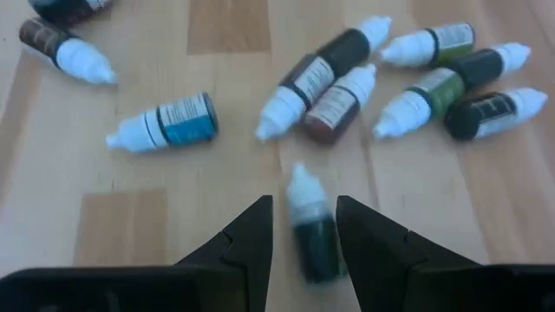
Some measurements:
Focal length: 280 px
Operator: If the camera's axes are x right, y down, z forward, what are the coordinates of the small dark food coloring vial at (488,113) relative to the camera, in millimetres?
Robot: (95, -20, 127)
